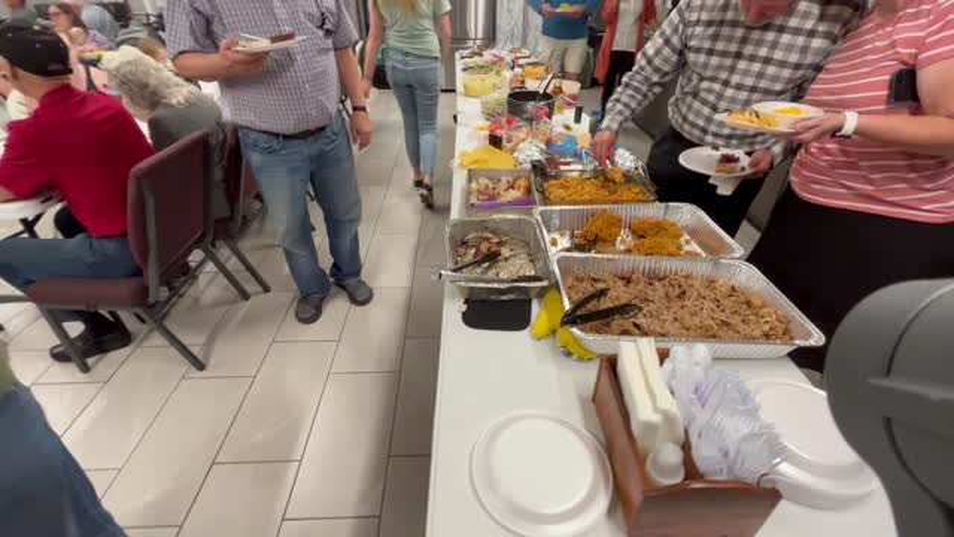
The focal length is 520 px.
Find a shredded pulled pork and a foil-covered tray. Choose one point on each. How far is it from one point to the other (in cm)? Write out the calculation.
Shredded pulled pork: at (680, 306), depth ≈ 104.9 cm
Foil-covered tray: at (693, 269), depth ≈ 114.1 cm
Gap across the image ≈ 9.9 cm
Depth gap = 114.1 - 104.9 = 9.2 cm
Distance = sqrt(gap across the image^2 + depth gap^2) = sqrt(9.9^2 + 9.2^2) = 13.5 cm
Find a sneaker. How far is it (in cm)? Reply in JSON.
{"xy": [94, 345], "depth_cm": 193.9}
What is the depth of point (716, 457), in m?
0.711
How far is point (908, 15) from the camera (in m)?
1.031
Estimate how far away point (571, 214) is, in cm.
137.3
